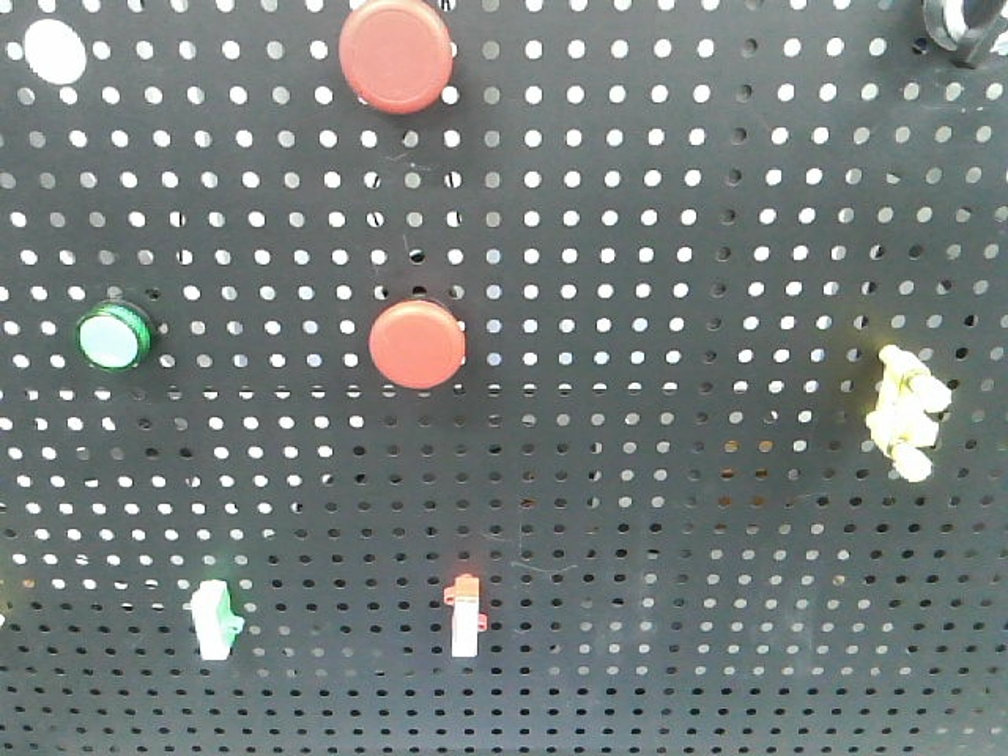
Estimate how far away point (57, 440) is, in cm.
35.8
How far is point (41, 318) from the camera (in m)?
0.329
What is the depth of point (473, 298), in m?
0.328
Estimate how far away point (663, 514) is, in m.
0.379
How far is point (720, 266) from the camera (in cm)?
32.3
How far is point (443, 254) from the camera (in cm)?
31.9
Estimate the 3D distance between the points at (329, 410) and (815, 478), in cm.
23.1
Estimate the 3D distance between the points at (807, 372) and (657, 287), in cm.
8.3
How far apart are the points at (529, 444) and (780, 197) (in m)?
0.152
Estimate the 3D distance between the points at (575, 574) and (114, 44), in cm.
30.6
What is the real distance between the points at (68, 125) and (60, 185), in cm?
2.4
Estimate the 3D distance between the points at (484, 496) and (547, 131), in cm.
17.2
